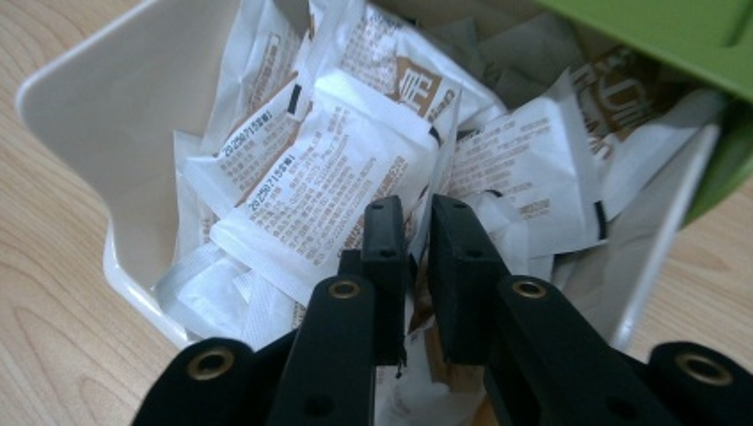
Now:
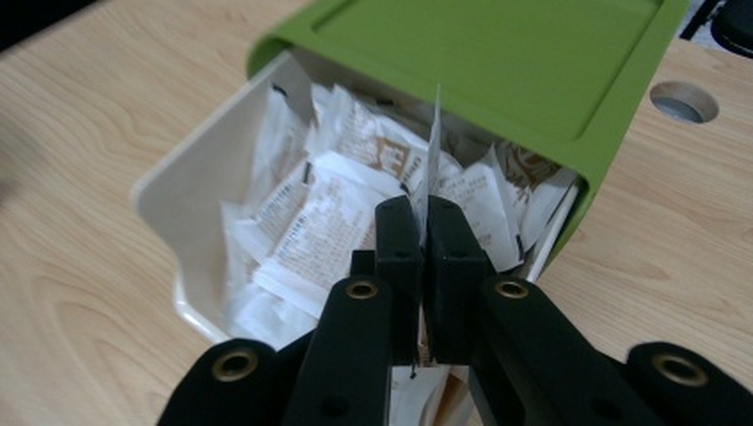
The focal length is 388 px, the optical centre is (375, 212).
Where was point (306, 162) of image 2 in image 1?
[294, 84]
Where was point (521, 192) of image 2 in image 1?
[597, 143]
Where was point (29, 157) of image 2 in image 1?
out of view
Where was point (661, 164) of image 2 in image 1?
hidden
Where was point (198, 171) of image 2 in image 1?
[133, 77]
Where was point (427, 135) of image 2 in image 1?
[463, 64]
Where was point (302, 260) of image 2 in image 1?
[284, 216]
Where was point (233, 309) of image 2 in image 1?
[177, 280]
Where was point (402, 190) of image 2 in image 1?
[428, 135]
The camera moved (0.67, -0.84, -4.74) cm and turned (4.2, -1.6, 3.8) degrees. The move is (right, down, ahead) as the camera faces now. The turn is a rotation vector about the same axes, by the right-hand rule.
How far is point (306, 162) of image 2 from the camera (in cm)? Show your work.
In image 1: (294, 84)
Lens distortion: small
Corrected for the turn = (294, 84) rotated by (-4.2, 1.6, -3.8) degrees = (300, 121)
Parallax in y = 121 − 162 = -41 px
Pixels from centre = 121 − 212 = -91 px
Depth = (focal length × move down − pixels from centre × move ahead) / parallax = (388 × (-0.84) − (-91) × (-4.74)) / (-41) = (-325.92 − 431.34) / (-41) = -757.26 / (-41) = 18.5 cm
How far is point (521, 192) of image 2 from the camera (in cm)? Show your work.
In image 1: (597, 143)
Lens distortion: small
Corrected for the turn = (597, 143) rotated by (-4.2, 1.6, -3.8) degrees = (605, 156)
Parallax in x = 605 − 521 = 84 px
Pixels from centre = 605 − 375 = 230 px
Depth = (focal length × move right − pixels from centre × move ahead) / parallax = (388 × 0.67 − 230 × (-4.74)) / 84 = (259.96 − (-1090.2)) / 84 = 1350.16 / 84 = 16.1 cm
